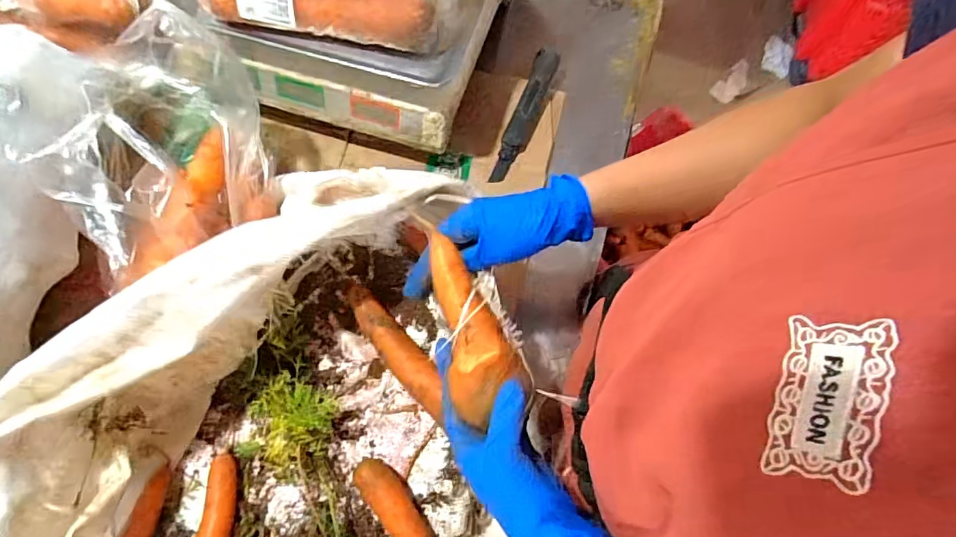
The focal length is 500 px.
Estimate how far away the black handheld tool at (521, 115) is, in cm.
61.8
